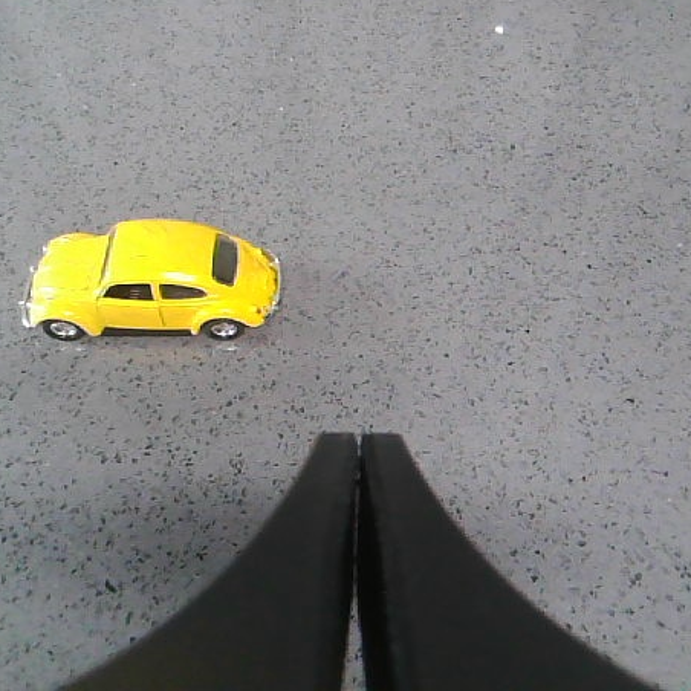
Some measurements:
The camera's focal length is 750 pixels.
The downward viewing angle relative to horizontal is 58°.
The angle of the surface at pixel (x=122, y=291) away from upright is 19°.
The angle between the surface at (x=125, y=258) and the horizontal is 14°.
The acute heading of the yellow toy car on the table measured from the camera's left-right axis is 1°.
